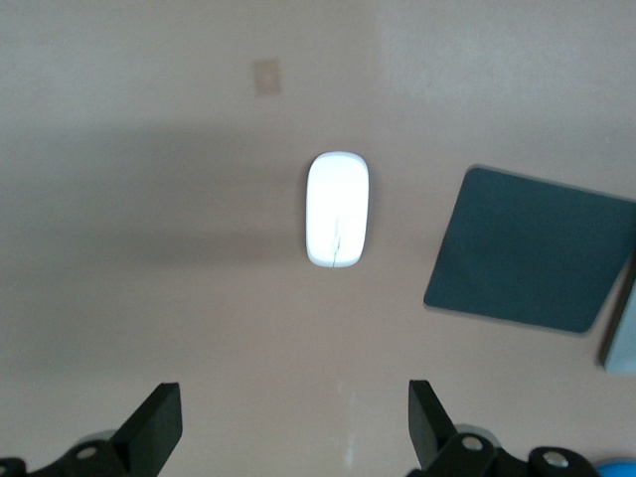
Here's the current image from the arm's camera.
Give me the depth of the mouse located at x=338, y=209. The mouse located at x=338, y=209 sits about 0.372 m away.
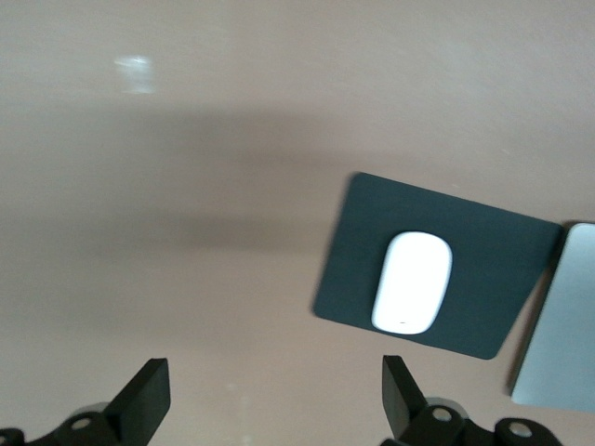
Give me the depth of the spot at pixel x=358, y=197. The spot at pixel x=358, y=197 sits about 0.339 m away.
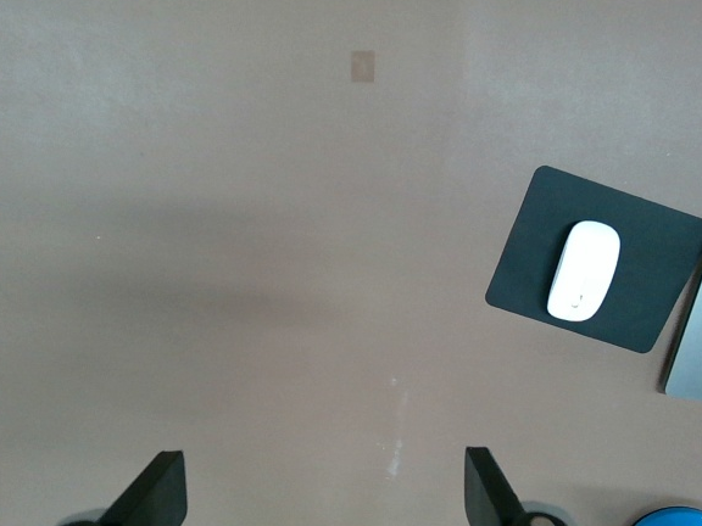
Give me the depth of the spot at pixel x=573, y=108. The spot at pixel x=573, y=108 sits about 0.485 m away.
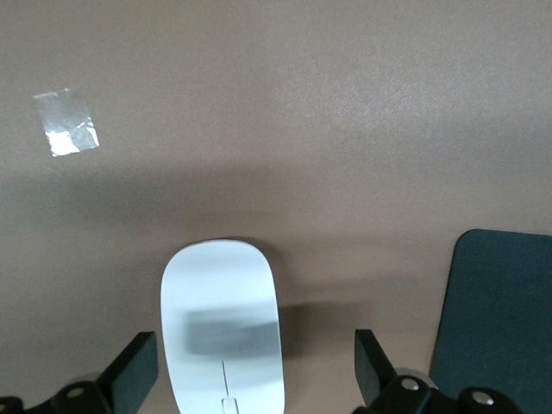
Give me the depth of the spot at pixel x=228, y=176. The spot at pixel x=228, y=176 sits about 0.171 m away.
